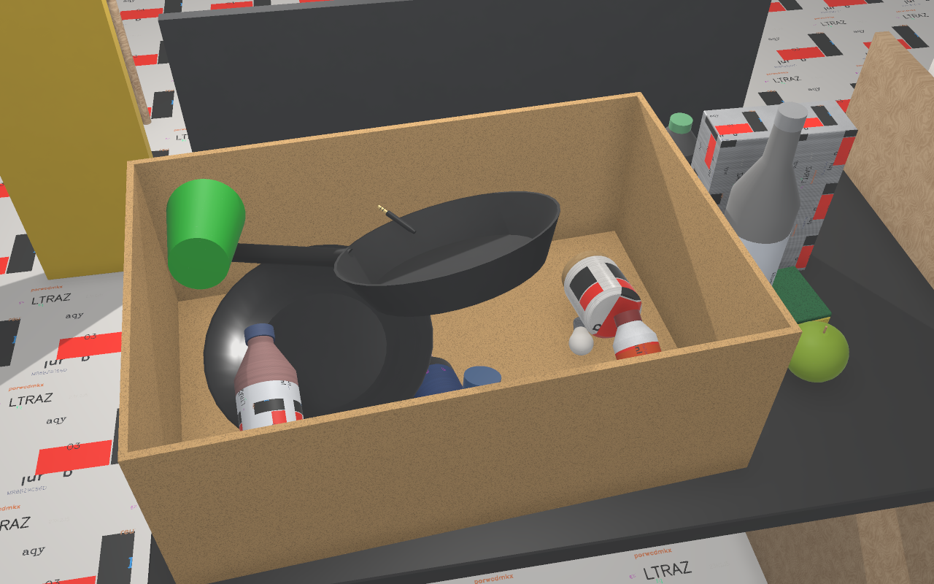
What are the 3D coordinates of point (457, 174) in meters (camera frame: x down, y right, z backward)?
(-0.143, -0.012, -1.103)

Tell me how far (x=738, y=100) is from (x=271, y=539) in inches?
48.26

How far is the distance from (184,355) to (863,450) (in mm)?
785

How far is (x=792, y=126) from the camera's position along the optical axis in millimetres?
920

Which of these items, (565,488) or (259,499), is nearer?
(259,499)

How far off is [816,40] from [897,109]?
2.26 metres

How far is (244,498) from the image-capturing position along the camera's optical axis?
0.79 metres

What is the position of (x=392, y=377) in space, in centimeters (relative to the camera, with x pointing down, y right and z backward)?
(9.0, -7.9, -95.5)

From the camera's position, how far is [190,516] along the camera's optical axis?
792 millimetres

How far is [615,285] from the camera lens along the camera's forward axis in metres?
1.03

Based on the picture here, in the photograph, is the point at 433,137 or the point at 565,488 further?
the point at 433,137

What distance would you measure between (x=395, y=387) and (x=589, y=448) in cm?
21.2

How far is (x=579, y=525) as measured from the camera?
0.93 metres

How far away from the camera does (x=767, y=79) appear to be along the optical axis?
120.59 inches

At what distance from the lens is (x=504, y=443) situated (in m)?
0.83

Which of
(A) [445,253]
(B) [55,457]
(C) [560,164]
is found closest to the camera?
(A) [445,253]

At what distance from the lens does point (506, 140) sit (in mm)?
1084

